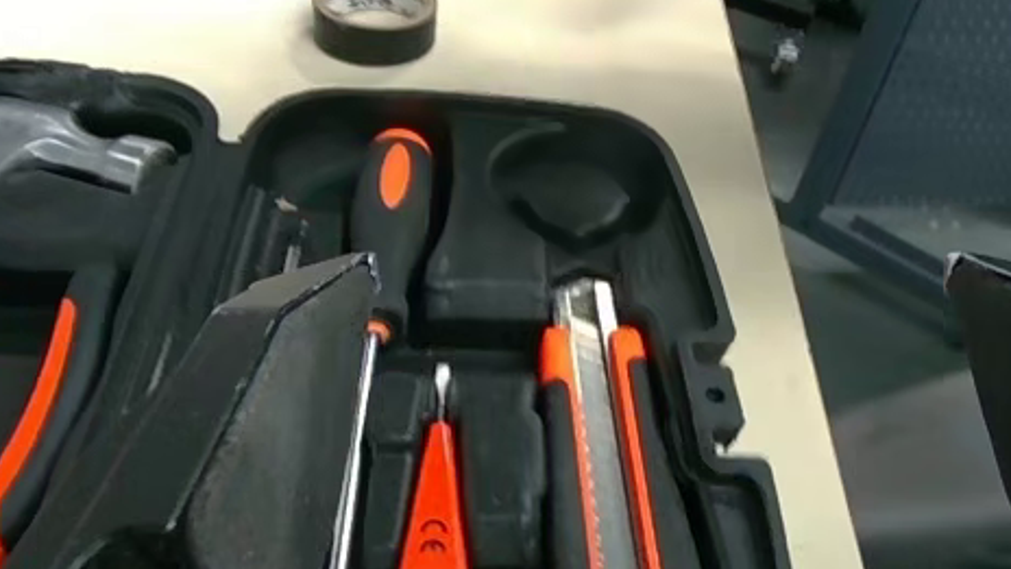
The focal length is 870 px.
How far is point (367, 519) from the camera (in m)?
0.195
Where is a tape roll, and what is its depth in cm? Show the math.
Position in the image: (373, 14)
Endpoints: (314, 17), (434, 17)
Apparent size = 434 - 314 = 120 px
Actual size: about 4.8 cm
Depth = focal length * actual size / apparent size = 870 * 4.8 / 120 = 34.8 cm
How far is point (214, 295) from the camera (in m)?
0.223
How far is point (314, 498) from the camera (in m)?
0.081
